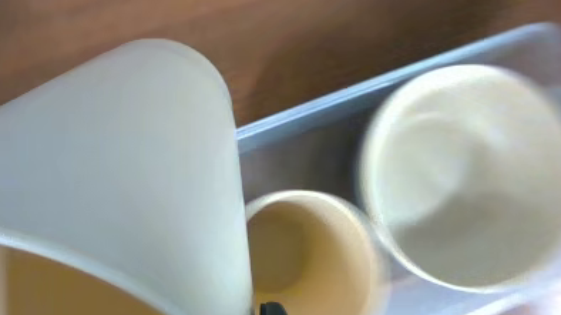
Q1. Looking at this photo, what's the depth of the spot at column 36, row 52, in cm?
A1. Close to 40.5 cm.

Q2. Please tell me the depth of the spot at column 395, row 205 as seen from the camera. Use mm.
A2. The depth is 418 mm.

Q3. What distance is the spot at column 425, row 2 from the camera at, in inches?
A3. I'd estimate 18.1 in.

